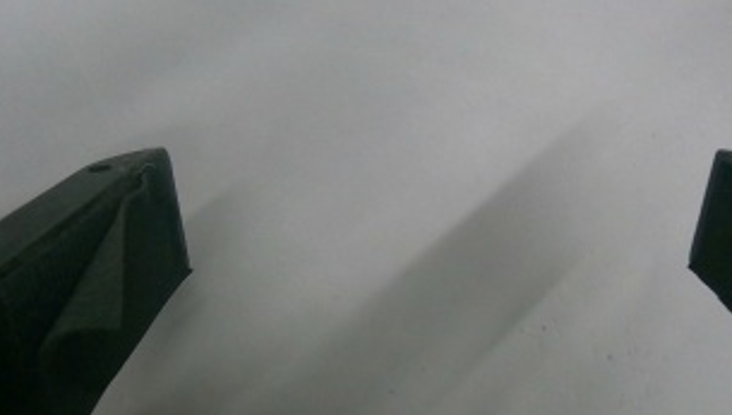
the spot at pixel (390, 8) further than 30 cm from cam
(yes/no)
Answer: no
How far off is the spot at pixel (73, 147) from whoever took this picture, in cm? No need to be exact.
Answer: approximately 10 cm
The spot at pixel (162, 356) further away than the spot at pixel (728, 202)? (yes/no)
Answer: yes
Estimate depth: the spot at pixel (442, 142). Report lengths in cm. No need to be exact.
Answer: approximately 12 cm
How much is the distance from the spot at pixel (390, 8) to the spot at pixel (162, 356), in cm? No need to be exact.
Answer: approximately 9 cm
